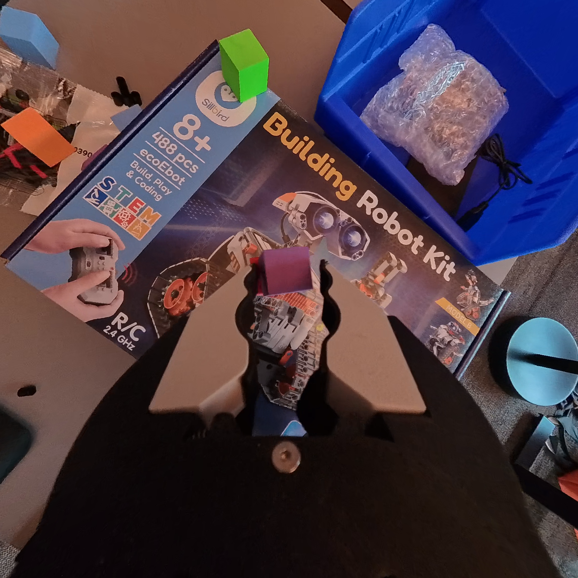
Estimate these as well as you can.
nearer the camera? the spot at pixel (289, 340) or the spot at pixel (250, 5)
The spot at pixel (289, 340).
Do you think the spot at pixel (311, 77) or the spot at pixel (0, 573) is closer to the camera?
The spot at pixel (311, 77).
I'd like to know the distance between the spot at pixel (0, 573) and the spot at pixel (12, 349).
120.3 centimetres.
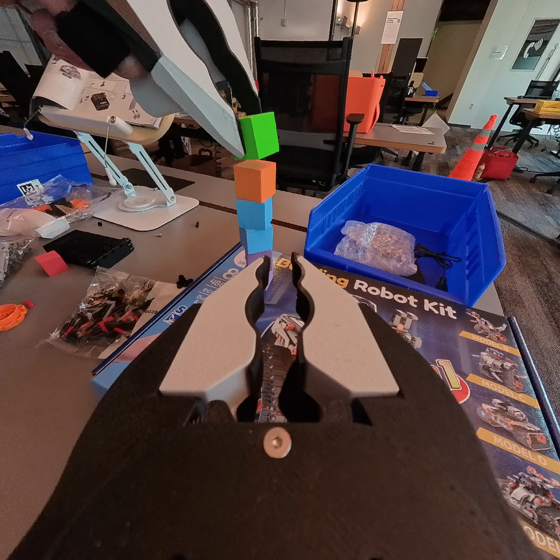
nearer the camera? the spot at pixel (355, 371) or the spot at pixel (180, 132)
The spot at pixel (355, 371).
Do you think the spot at pixel (467, 471) or the spot at pixel (297, 257) is closer to the camera?
The spot at pixel (467, 471).
I'd like to know the distance between the spot at pixel (180, 132) and the spot at pixel (467, 471).
261.2 centimetres.
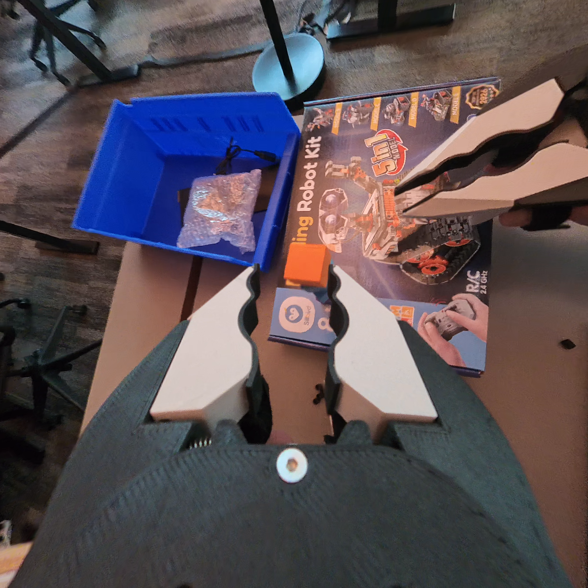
nearer the camera? the spot at pixel (386, 40) or the spot at pixel (57, 73)
The spot at pixel (386, 40).
Do you think the spot at pixel (145, 445) or the spot at pixel (55, 332) is closer to the camera?
The spot at pixel (145, 445).
I'd like to know the distance between the spot at pixel (57, 73) and the spot at pixel (386, 40).
227.6 centimetres.
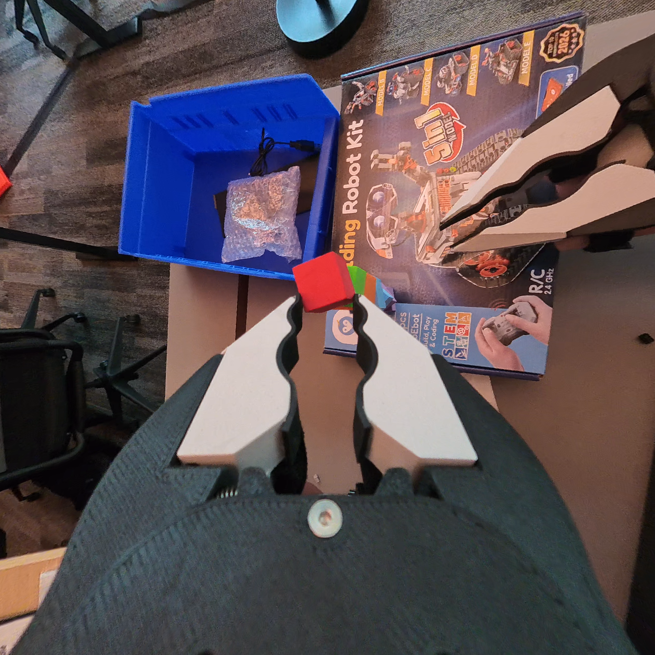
nearer the camera? the spot at pixel (13, 287) or the spot at pixel (416, 464)
The spot at pixel (416, 464).
Do you think the spot at pixel (301, 455) or the spot at pixel (69, 465) is closer to the camera?
The spot at pixel (301, 455).
I'd like to know the distance between the spot at pixel (13, 287) and the spot at pixel (46, 24).
182.0 centimetres.
